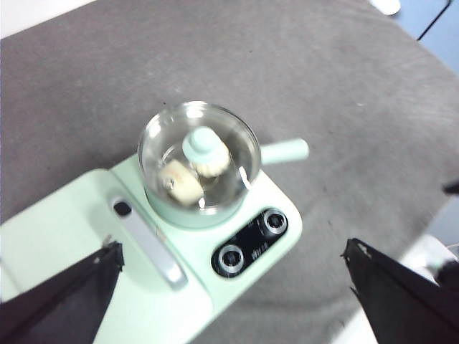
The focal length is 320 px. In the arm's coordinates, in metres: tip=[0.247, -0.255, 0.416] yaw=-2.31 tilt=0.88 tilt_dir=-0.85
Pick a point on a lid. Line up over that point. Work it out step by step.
Lid: pixel (199, 158)
Going straight down, the gripper lands at: (205, 324)
Error right in the picture ≈ -0.018 m
Error up in the picture ≈ 0.172 m
Picture right, in the arm's axes = (cos(yaw), sin(yaw)) = (cos(-2.31), sin(-2.31)) = (-0.674, -0.739)
Picture up, in the arm's axes = (-sin(yaw), cos(yaw)) = (0.739, -0.674)
Move = error right × picture right + error up × picture up = -0.018 × (-0.674, -0.739) + 0.172 × (0.739, -0.674) = (0.139, -0.103) m
Target = tip + move = (0.247, -0.255) + (0.139, -0.103) = (0.386, -0.358) m
Distance to move = √(0.139² + (-0.103)²) = 0.173 m
Lined up before moving (within 0.02 m)? 0.173 ≥ 0.02, so no
